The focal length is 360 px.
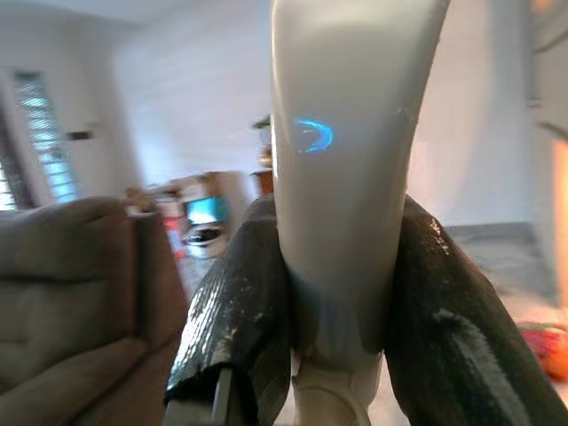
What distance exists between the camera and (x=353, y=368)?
70 mm

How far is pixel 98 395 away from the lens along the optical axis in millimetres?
884

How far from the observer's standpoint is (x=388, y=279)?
62 mm

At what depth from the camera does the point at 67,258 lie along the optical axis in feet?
3.102

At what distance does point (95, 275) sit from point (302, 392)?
101.6cm

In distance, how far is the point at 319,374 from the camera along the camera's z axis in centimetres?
7.0

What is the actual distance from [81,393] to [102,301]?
218 mm

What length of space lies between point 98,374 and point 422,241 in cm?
105.2

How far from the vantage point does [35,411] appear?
841 millimetres

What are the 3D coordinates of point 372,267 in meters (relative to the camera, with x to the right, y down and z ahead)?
(0.015, 0.010, 0.060)

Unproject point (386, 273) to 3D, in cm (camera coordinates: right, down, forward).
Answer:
(1.8, 1.1, 6.2)

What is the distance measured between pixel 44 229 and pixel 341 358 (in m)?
1.109

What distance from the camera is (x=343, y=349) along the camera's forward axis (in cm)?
6.8

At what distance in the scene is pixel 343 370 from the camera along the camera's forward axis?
7.0cm

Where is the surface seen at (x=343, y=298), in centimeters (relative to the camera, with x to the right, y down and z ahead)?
(1.0, 1.6, 6.3)

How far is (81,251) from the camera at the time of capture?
36.96 inches
